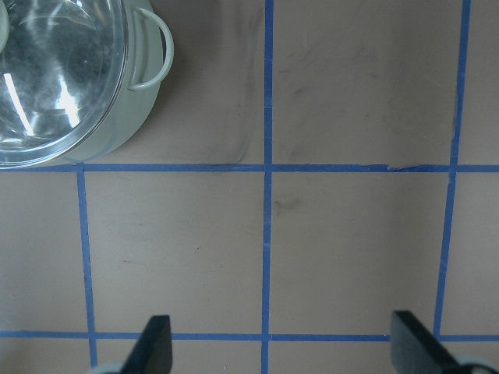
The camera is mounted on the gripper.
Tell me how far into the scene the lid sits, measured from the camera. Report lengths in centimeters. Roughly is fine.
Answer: 38 centimetres
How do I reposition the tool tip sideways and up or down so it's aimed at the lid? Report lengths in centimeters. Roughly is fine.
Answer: 21 centimetres to the left, 18 centimetres up
